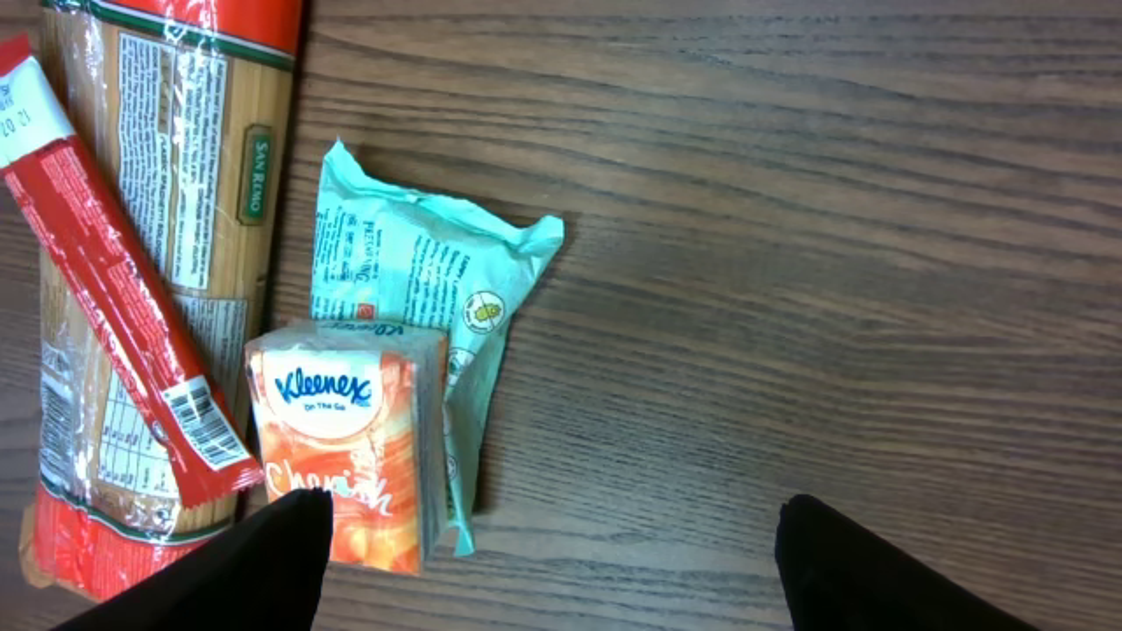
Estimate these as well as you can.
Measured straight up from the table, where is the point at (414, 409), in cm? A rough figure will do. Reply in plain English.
Relative to the table, the height of the point at (414, 409) is 5 centimetres.
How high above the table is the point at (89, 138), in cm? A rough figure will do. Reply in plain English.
Measured up from the table, the point at (89, 138) is at 3 centimetres.
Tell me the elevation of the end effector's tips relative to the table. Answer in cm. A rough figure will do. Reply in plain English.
To bring its tips level with the table, the hand must descend 10 centimetres.
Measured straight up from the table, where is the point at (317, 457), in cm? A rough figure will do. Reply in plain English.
Relative to the table, the height of the point at (317, 457) is 5 centimetres.
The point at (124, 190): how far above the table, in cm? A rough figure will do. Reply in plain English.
The point at (124, 190) is 3 centimetres above the table.
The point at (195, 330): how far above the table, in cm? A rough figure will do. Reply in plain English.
Measured up from the table, the point at (195, 330) is at 3 centimetres.
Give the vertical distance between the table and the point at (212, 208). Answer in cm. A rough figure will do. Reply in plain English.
The point at (212, 208) is 3 centimetres above the table.
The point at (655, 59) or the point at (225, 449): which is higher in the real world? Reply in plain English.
The one that's higher is the point at (225, 449).
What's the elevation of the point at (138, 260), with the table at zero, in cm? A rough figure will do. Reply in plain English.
Relative to the table, the height of the point at (138, 260) is 4 centimetres.
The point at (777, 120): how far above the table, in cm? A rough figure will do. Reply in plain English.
Measured up from the table, the point at (777, 120) is at 0 centimetres.
